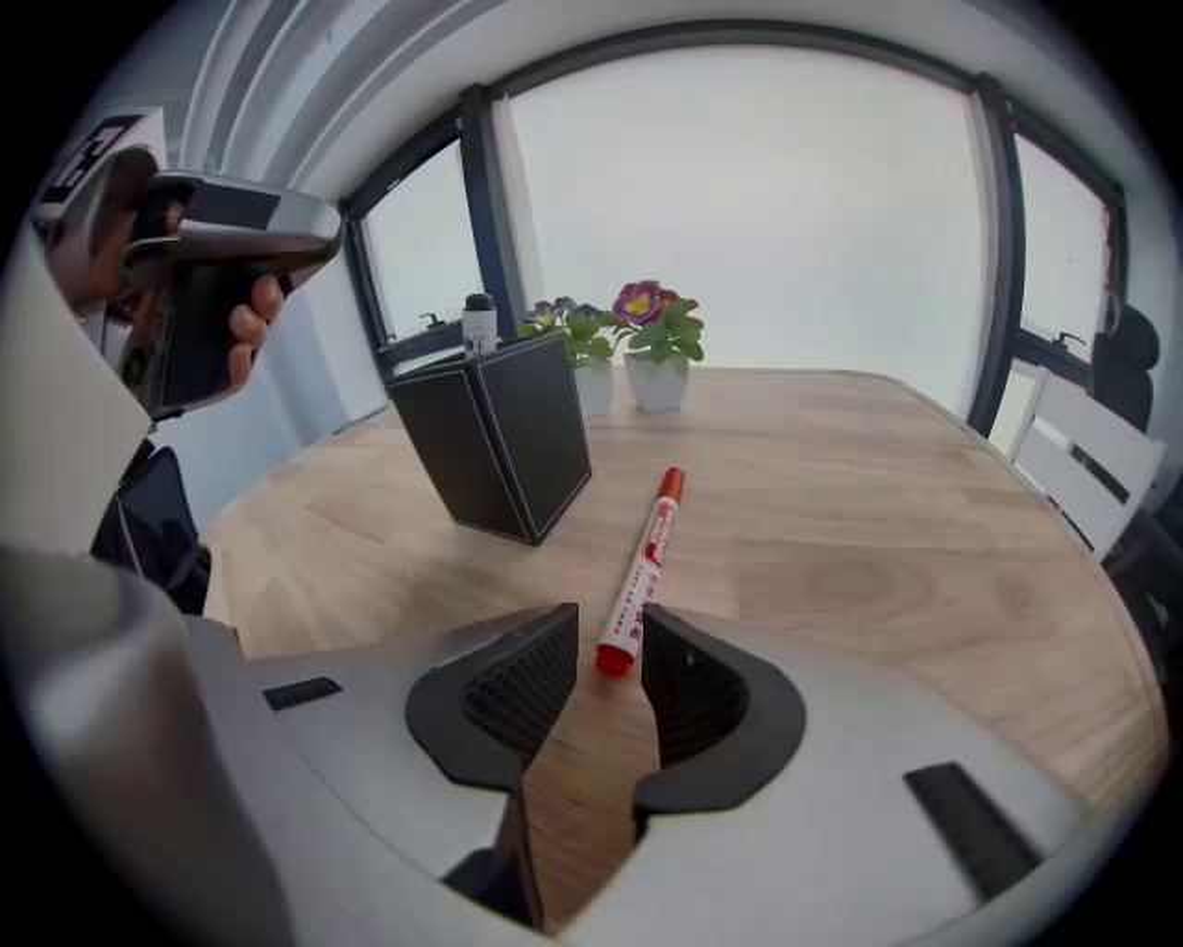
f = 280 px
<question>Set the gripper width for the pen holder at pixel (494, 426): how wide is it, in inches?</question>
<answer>4 in.</answer>
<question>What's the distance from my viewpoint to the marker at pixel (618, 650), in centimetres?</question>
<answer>10 cm.</answer>
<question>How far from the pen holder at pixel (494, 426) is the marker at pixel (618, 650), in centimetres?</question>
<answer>11 cm.</answer>
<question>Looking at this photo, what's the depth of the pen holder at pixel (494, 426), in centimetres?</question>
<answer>13 cm.</answer>
